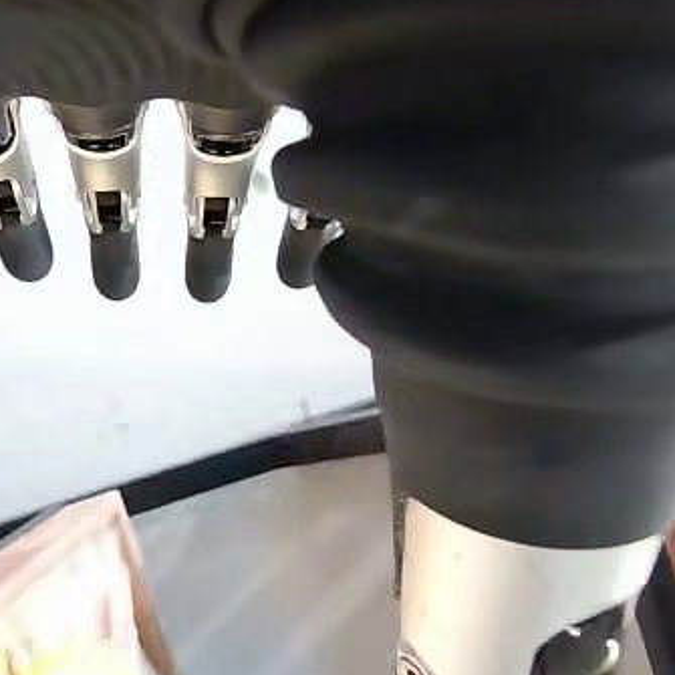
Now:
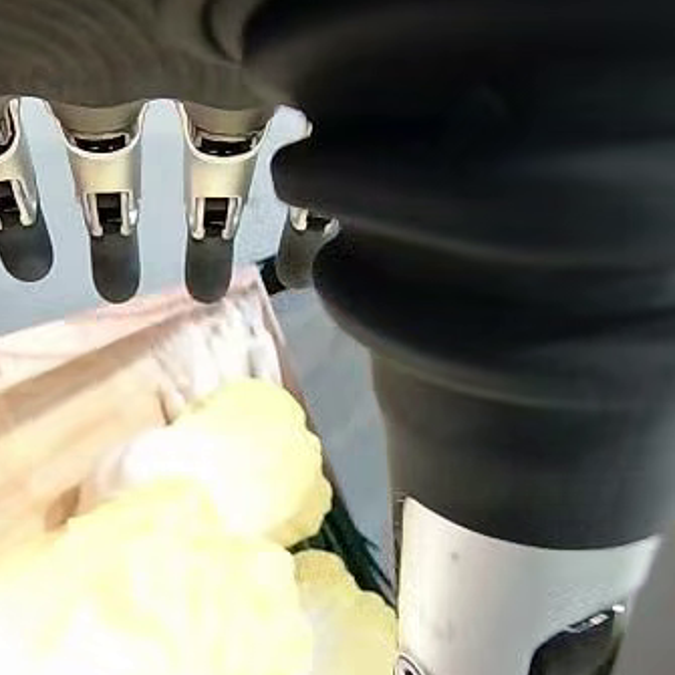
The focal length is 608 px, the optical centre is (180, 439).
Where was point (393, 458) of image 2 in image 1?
on the gripper
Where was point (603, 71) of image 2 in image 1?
on the gripper
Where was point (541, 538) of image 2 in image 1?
on the gripper
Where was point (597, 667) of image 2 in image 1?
on the gripper
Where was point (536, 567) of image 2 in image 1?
on the gripper
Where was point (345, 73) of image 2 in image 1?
on the gripper
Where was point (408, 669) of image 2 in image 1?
on the gripper
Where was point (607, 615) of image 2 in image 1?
on the gripper
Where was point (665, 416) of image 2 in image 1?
on the gripper
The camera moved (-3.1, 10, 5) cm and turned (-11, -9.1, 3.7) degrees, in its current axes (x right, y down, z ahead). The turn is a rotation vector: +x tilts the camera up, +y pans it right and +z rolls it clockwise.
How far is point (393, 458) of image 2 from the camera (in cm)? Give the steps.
Same point in image 1: it moves with the camera, so can't triangulate
Depth ≈ 7.8 cm
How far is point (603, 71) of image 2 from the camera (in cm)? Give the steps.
Same point in image 1: it moves with the camera, so can't triangulate
Depth ≈ 4.4 cm
